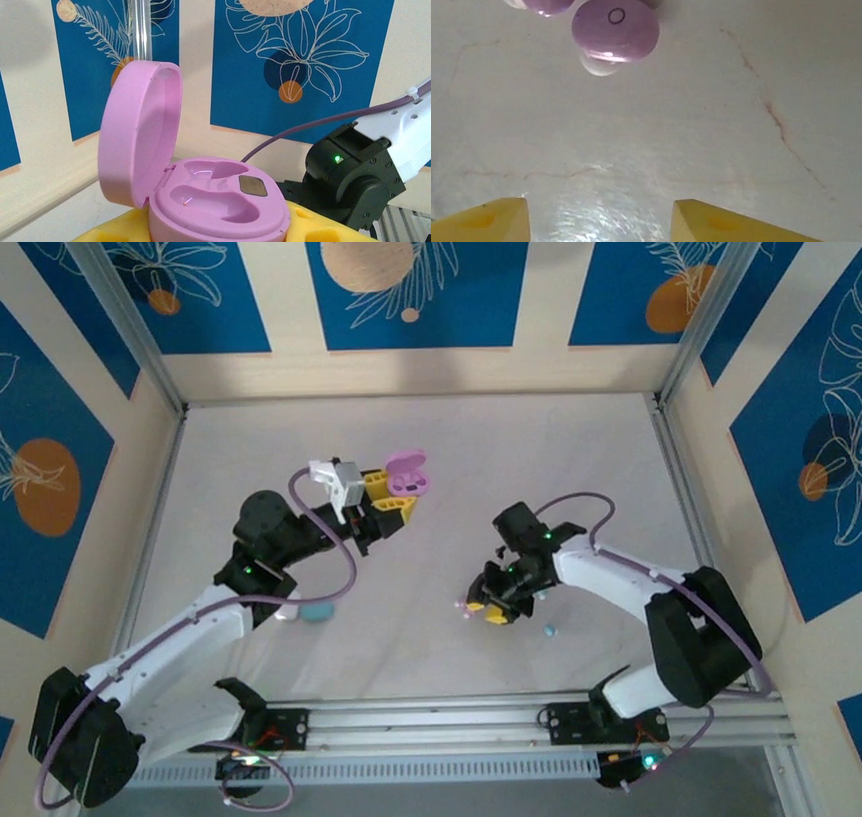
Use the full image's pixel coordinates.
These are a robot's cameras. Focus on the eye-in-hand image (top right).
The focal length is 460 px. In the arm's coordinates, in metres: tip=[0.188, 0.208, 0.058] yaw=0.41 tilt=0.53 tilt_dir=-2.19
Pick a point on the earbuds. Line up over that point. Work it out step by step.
Earbuds: pixel (616, 24)
Where the gripper would land: (674, 84)
Error right in the picture ~ -0.013 m
Error up in the picture ~ 0.023 m
Picture right, in the arm's axes = (cos(yaw), sin(yaw)) = (cos(0.41), sin(0.41)) = (0.917, 0.399)
Picture up, in the arm's axes = (-sin(yaw), cos(yaw)) = (-0.399, 0.917)
Move = error right * picture right + error up * picture up = -0.013 * (0.917, 0.399) + 0.023 * (-0.399, 0.917) = (-0.021, 0.016) m
Goal = tip + move = (0.188, 0.208) + (-0.021, 0.016) = (0.167, 0.224) m
Distance to move = sqrt((-0.021)**2 + 0.016**2) = 0.026 m
Lined up before the move (within 0.02 m)? 0.026 >= 0.02, so no
